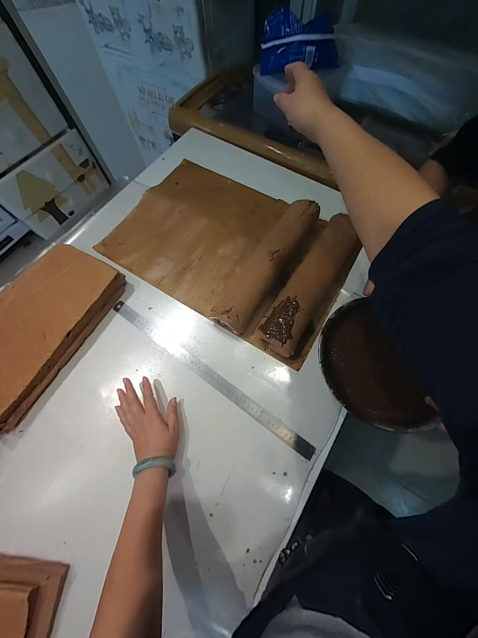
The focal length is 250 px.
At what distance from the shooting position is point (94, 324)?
587 mm

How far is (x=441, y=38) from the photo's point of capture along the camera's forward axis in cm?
79.2

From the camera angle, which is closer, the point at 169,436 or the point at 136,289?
the point at 169,436

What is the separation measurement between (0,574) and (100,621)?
26.1 cm

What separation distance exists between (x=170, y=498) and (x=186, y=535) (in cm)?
6.3

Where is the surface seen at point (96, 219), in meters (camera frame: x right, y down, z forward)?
(-0.390, -0.280, 0.698)

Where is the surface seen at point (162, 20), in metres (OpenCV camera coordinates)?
(-0.266, -1.048, 0.833)

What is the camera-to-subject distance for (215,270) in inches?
24.86

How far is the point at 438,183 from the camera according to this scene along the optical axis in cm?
46.5

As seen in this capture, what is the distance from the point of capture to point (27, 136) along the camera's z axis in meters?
1.437

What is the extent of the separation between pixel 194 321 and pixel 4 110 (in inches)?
67.54

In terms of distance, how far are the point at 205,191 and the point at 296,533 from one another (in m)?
0.810

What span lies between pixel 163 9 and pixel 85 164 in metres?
1.240

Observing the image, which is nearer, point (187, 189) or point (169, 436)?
point (169, 436)

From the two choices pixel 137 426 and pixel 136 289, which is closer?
pixel 137 426

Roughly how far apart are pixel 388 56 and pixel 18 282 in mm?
1242

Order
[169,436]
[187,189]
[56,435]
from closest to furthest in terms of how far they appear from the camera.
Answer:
[169,436] < [56,435] < [187,189]

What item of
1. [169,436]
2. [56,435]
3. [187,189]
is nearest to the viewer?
[169,436]

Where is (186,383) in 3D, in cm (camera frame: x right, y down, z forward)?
(-10.9, 13.3, 54.3)

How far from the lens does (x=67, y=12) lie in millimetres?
1098

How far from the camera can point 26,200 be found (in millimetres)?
1561

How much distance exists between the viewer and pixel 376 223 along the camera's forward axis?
24.3 centimetres

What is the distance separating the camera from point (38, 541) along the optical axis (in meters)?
0.477
